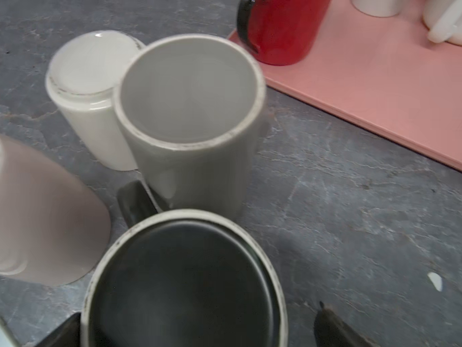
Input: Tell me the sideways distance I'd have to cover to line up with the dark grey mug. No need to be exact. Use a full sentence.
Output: To be in line with the dark grey mug, the fingertips should slide 5 millimeters left.
